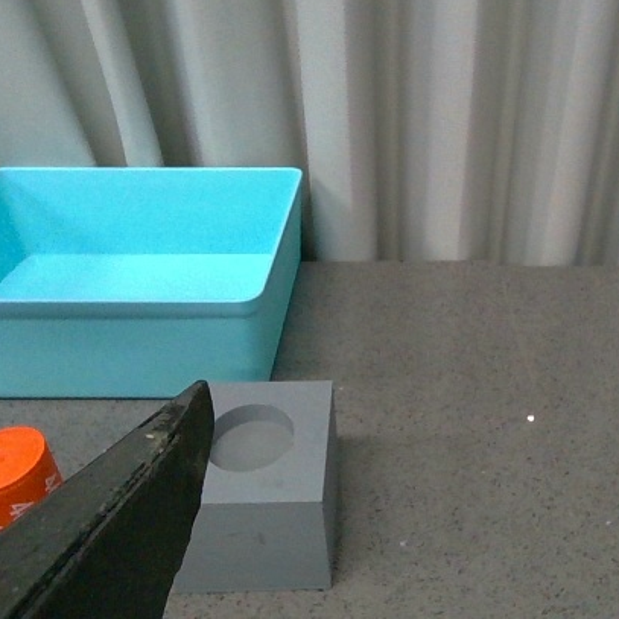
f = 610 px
forward distance from fingertips along the gripper's pointing direction to the orange cylinder - 0.124 m.
end effector lateral offset to the orange cylinder - 0.200 m left.
